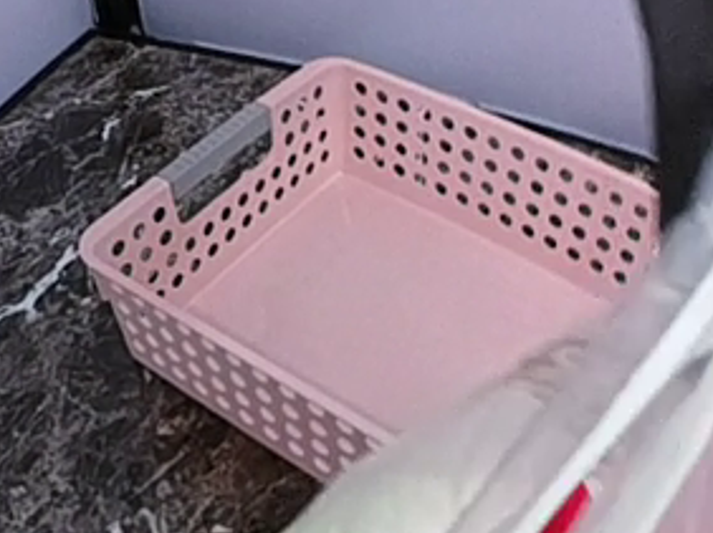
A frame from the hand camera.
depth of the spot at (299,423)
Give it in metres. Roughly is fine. ~0.37 metres.
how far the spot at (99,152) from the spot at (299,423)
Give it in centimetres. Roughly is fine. ~30 centimetres.
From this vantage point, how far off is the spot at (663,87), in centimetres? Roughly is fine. ~8 centimetres.
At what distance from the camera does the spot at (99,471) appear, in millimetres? ~404 millimetres.
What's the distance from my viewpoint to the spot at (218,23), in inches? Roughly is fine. ~29 inches.
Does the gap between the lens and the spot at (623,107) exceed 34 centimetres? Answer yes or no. Yes.
